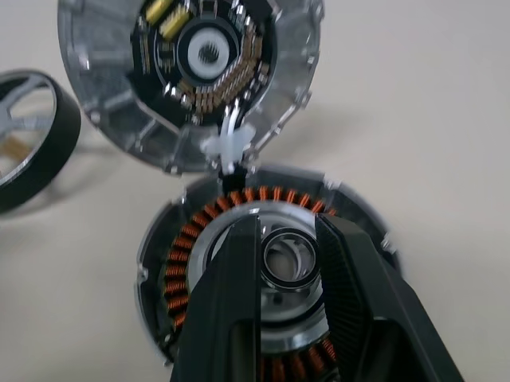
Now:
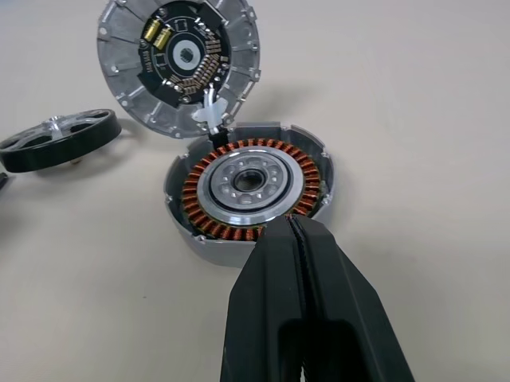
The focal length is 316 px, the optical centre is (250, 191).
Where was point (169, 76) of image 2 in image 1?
[175, 83]
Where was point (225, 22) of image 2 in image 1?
[277, 15]
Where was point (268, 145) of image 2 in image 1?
[302, 204]
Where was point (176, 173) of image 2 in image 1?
[162, 228]
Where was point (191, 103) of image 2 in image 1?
[202, 125]
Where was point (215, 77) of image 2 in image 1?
[244, 93]
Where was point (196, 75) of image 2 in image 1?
[217, 87]
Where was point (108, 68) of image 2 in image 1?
[74, 59]
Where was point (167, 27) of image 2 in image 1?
[185, 7]
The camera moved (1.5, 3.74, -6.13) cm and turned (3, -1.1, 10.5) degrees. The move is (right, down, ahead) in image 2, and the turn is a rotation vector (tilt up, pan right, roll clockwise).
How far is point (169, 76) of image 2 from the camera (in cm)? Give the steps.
Match in image 1: (175, 83)
Lens distortion: small
Without the rotation = (175, 83) rotated by (-3, 1.1, -10.5) degrees = (166, 116)
Parallax in y = 116 − 76 = 40 px
Pixels from centre = 116 − 191 = -75 px
Depth = (focal length × move down − pixels from centre × move ahead) ÷ parallax = (316 × 3.74 − (-75) × (-6.13)) ÷ 40 = (1181.84 − 459.75) ÷ 40 = 722.09 ÷ 40 = 18.1 cm
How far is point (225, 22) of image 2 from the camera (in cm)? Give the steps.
Match in image 1: (277, 15)
Lens distortion: small
Without the rotation = (277, 15) rotated by (-3, 1.1, -10.5) degrees = (252, 33)
Parallax in x = 252 − 225 = 27 px
Pixels from centre = 252 − 250 = 2 px
Depth = (focal length × move right − pixels from centre × move ahead) ÷ parallax = (316 × 1.5 − 2 × (-6.13)) ÷ 27 = (474 − (-12.26)) ÷ 27 = 486.26 ÷ 27 = 18.0 cm
